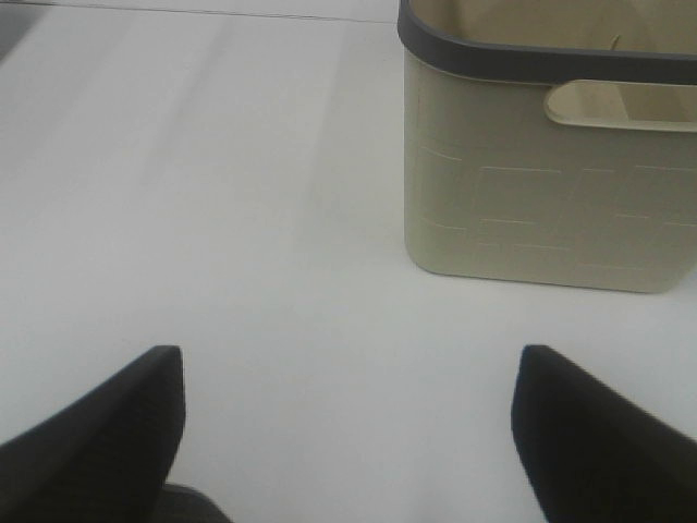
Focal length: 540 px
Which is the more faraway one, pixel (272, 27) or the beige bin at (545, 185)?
Pixel (272, 27).
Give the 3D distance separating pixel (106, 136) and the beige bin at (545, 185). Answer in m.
0.426 m.
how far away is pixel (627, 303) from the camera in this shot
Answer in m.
0.427 m.
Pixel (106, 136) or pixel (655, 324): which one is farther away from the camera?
Pixel (106, 136).
